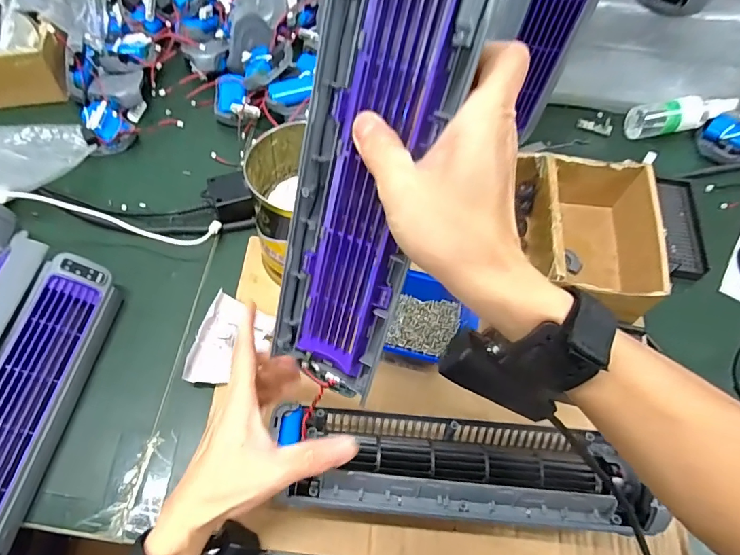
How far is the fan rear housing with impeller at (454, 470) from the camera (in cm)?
37.7
